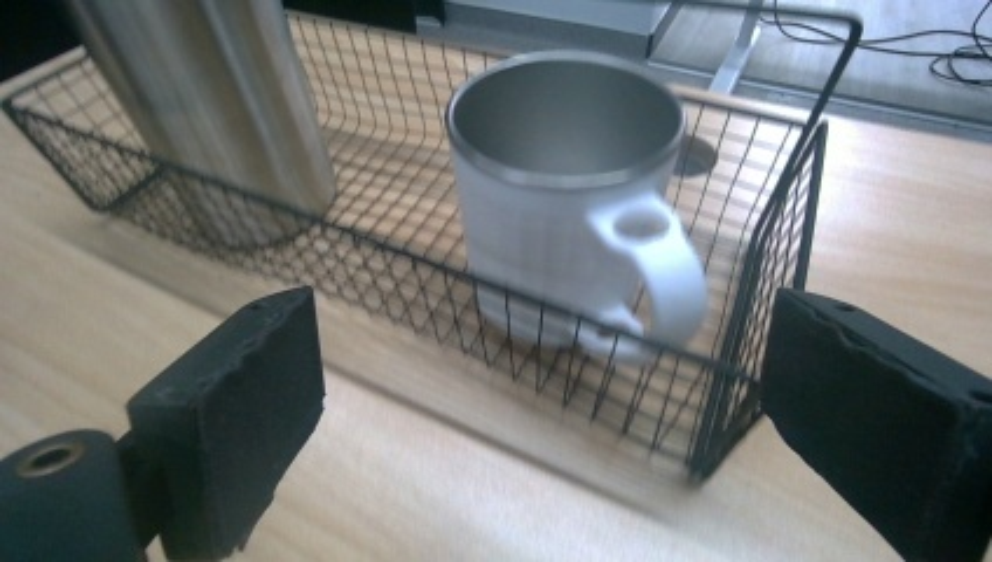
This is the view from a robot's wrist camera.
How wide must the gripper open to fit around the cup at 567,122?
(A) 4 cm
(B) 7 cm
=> (B) 7 cm
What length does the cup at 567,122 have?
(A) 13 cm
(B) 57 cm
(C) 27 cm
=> (A) 13 cm
